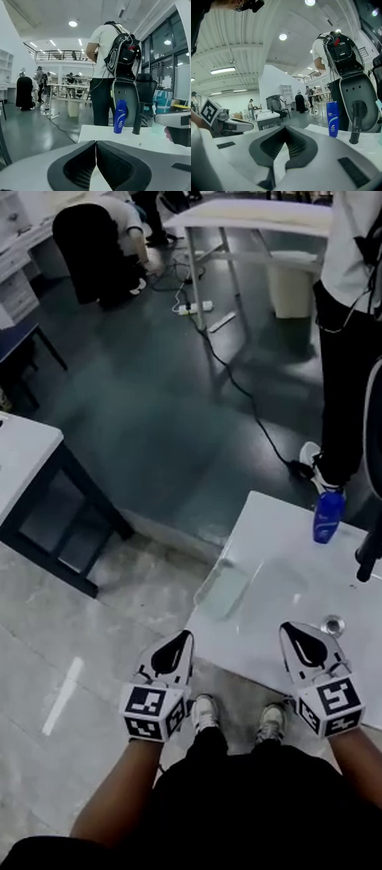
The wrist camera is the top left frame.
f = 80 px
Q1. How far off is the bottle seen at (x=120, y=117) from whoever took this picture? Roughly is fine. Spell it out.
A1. forty centimetres

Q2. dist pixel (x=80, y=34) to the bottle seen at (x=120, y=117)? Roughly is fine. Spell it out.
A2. six hundred eight centimetres

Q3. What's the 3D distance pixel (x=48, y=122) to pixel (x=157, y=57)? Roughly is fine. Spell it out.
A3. five hundred twenty-six centimetres

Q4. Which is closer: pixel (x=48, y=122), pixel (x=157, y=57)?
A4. pixel (x=48, y=122)

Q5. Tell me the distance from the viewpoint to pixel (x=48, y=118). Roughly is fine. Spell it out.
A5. one hundred sixty-four centimetres

